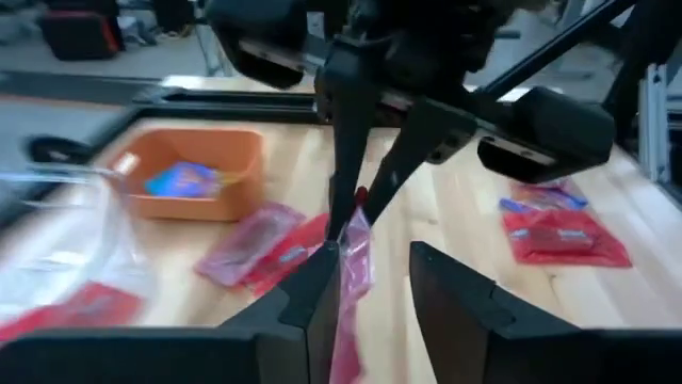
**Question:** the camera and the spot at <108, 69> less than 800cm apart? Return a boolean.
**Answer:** true

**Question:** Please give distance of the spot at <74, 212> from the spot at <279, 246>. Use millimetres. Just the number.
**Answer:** 243

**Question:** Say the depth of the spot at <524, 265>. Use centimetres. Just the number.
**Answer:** 32.3

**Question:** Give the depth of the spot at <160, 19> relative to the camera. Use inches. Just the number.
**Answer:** 142.2

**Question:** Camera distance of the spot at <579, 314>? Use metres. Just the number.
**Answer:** 0.284

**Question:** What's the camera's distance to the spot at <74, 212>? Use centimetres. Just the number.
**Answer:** 37.8

